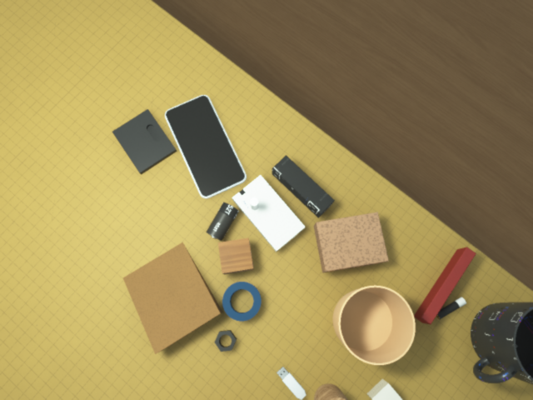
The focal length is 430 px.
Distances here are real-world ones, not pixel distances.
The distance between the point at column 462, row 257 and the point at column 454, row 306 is 7 centimetres.
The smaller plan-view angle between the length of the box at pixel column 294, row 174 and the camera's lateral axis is 44°.
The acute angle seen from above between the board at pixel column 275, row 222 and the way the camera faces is 40°.
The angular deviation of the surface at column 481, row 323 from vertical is 2°.
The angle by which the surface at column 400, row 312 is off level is 87°.
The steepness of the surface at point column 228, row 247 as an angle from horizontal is 0°.
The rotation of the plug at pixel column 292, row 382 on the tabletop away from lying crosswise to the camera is 48°.
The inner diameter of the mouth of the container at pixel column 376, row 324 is 9 centimetres.
